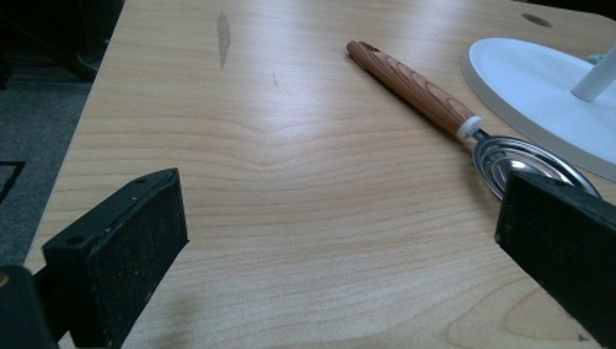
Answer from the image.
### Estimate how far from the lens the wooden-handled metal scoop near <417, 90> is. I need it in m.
0.215 m

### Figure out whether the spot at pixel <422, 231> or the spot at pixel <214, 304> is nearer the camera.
the spot at pixel <214, 304>

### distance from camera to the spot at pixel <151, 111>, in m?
0.170 m

